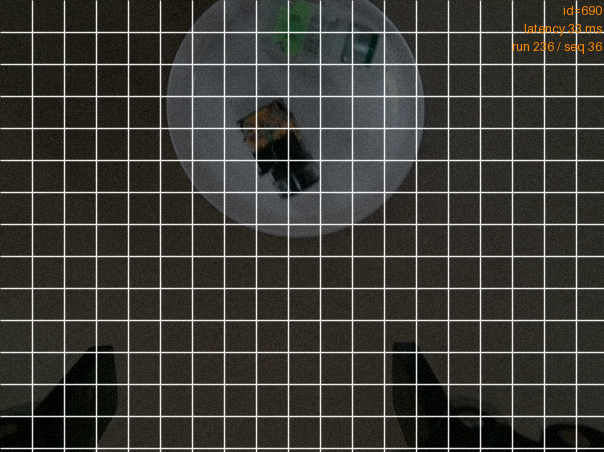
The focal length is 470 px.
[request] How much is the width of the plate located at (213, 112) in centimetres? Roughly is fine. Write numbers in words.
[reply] Nineteen centimetres.
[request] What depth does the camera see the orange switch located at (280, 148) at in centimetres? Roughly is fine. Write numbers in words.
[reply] Thirty-three centimetres.
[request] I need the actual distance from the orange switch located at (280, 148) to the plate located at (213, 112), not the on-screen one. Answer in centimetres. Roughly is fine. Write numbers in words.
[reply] Six centimetres.
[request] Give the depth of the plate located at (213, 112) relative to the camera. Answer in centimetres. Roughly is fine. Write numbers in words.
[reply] Thirty-six centimetres.
